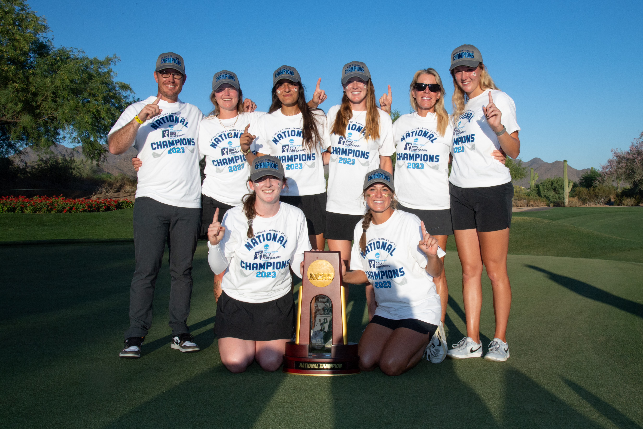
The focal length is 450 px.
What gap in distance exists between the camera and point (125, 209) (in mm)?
19734

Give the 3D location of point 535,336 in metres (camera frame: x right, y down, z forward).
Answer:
(1.80, 1.03, 3.75)

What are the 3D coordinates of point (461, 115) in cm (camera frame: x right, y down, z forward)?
(115, -82, 367)

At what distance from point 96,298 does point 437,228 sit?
3982 mm

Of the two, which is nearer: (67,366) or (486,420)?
(486,420)

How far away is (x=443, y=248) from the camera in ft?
12.8

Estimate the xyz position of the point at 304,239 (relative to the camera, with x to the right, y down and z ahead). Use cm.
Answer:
(-13, 20, 356)

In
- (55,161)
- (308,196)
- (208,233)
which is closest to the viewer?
(208,233)

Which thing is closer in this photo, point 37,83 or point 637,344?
point 637,344

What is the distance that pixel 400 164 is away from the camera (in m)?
3.94

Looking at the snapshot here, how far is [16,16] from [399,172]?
959 inches

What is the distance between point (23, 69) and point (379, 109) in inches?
925

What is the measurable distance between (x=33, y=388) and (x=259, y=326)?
4.76 ft

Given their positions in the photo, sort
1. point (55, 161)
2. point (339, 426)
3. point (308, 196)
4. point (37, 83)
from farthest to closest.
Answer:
point (55, 161) > point (37, 83) > point (308, 196) > point (339, 426)

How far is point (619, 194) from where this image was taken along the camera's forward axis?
98.6 ft

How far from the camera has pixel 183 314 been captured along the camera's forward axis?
3633mm

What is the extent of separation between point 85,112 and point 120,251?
1448 centimetres

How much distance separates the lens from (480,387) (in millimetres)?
2633

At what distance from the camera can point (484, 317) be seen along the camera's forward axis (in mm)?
4543

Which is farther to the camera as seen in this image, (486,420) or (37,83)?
(37,83)

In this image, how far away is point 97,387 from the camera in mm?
2605

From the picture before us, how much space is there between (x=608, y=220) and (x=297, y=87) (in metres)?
17.5

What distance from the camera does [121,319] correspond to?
439cm
